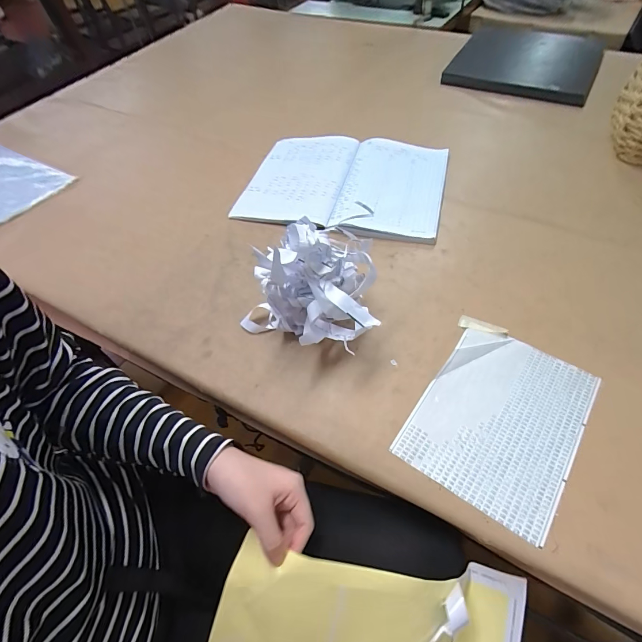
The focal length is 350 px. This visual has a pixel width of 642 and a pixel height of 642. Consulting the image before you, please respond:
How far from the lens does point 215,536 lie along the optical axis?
0.416 m

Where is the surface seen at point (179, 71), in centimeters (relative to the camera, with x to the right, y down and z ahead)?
(-35.4, -63.0, 97.0)

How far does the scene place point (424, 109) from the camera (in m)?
0.781

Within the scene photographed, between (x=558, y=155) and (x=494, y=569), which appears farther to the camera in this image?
(x=558, y=155)

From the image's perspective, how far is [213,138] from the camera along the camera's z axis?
2.492ft

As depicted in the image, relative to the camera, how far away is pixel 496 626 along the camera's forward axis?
31.6 cm

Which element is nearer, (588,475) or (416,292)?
(588,475)

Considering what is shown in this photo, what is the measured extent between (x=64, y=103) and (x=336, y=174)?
0.733 m

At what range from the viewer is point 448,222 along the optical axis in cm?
53.9

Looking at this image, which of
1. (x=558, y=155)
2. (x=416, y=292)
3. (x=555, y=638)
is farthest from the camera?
(x=555, y=638)

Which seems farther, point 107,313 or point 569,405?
point 107,313

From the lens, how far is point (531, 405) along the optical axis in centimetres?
35.5

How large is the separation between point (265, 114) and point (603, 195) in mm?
707

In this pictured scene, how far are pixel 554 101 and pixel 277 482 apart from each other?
87.7cm

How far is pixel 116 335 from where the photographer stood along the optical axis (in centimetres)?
47.5

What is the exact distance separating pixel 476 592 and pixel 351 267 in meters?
0.374

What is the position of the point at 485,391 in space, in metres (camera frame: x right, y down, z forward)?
(0.185, 0.080, 0.372)

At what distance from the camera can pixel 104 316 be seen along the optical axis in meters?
0.496

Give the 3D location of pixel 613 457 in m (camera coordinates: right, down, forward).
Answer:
(0.298, 0.139, 0.325)

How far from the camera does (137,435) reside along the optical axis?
1.160 feet

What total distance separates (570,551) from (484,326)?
24.6 centimetres

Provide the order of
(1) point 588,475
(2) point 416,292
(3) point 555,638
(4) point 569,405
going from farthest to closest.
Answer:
(3) point 555,638, (2) point 416,292, (4) point 569,405, (1) point 588,475

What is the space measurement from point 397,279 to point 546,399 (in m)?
0.242
